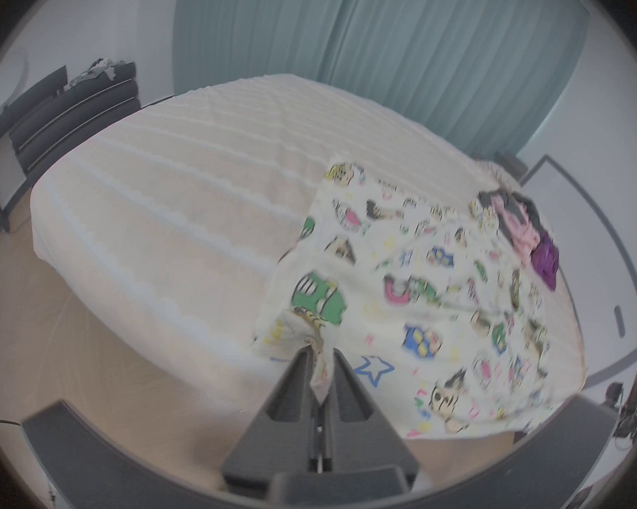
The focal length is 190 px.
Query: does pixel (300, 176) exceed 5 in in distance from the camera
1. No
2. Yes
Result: 2
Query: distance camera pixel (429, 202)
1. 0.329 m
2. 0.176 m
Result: 1
